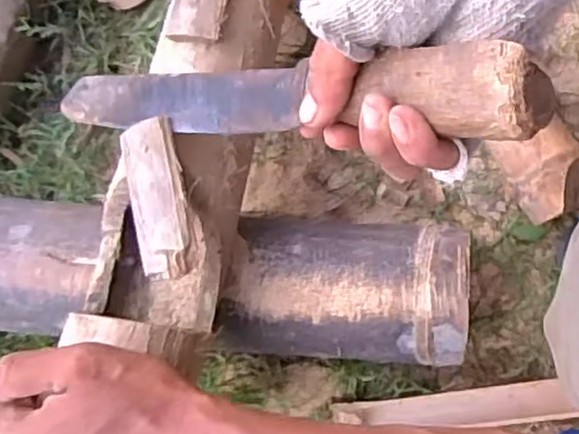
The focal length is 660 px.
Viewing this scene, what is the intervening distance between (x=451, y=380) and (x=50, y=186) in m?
0.406

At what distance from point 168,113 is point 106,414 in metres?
0.183

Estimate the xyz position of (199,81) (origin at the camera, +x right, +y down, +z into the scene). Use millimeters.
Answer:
(-55, -88, 436)

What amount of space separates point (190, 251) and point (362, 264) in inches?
4.87

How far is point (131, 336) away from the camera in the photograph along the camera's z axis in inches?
17.85

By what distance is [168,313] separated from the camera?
52.4 cm

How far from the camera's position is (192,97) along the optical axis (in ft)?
1.455

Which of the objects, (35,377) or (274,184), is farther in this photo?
(274,184)

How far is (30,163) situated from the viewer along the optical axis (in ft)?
2.261

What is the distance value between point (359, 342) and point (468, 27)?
302mm

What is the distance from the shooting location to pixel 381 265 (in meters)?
0.494

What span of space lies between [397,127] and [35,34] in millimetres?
511

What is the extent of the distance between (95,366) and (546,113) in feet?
0.955

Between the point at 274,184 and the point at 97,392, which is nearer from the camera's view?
the point at 97,392

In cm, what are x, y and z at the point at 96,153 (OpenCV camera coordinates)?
(-17.1, -6.4, 66.6)

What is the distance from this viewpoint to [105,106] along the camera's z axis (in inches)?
21.04

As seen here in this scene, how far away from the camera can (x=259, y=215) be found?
59.0cm

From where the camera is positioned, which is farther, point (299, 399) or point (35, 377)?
point (299, 399)

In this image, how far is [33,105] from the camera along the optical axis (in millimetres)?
700

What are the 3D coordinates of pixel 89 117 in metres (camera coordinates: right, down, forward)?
(-0.150, -0.082, 0.558)

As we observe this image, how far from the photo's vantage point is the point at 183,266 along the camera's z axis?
17.77 inches
